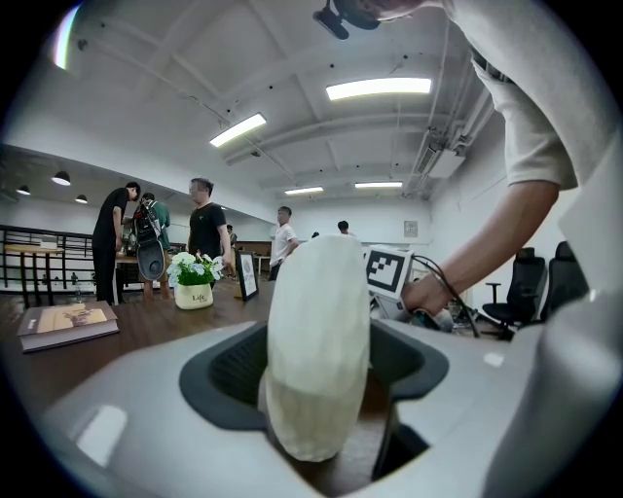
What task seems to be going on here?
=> Grasping a pale object with a gripper
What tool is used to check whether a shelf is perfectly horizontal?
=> A spirit level
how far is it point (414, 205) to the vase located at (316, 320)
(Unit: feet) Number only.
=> 18.3
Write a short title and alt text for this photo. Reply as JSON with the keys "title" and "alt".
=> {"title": "Gripper at a table in a busy room", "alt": "Fisheye view from a gripper around a pale, ridged object on a dark table, with a book, a pot of flowers and several people in a white room behind."}
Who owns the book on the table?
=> The photo can't tell me who owns the book.
